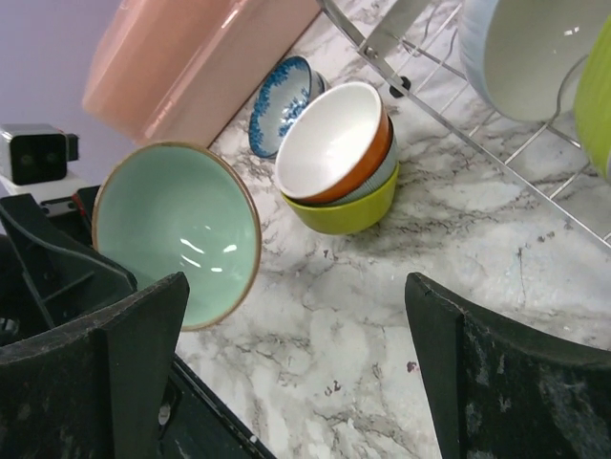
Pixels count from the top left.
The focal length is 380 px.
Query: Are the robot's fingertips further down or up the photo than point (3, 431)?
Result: Up.
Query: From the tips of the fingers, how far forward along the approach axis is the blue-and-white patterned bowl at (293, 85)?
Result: 13.6 in.
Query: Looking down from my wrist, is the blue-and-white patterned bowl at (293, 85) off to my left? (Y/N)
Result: Y.
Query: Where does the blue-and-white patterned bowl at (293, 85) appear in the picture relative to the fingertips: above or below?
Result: Above.
